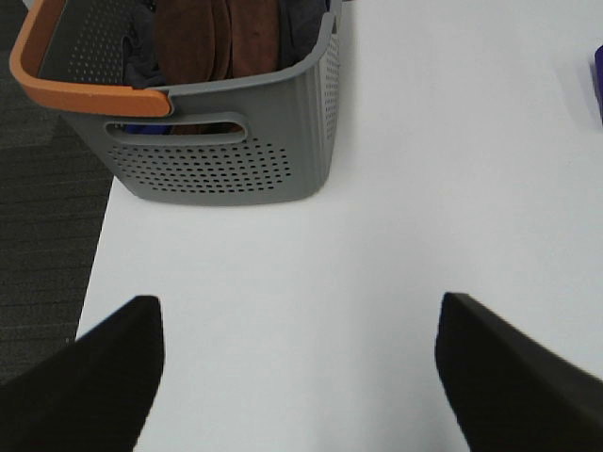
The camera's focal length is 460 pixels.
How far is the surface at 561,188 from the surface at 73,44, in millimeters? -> 496 mm.
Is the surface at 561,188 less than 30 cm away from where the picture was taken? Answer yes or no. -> No.
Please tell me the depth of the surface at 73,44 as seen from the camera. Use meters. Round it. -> 0.44 m.
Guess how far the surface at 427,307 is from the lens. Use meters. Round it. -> 0.43 m.
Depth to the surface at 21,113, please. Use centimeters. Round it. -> 161 cm.
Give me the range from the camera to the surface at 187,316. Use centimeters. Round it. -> 45 cm.
